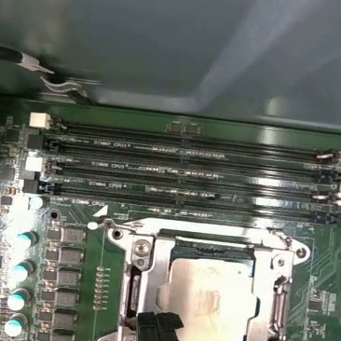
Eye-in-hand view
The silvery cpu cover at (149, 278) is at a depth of 6.9 inches.
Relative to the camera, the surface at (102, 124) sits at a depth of 7.2 inches.
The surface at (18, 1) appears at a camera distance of 3.9 inches.
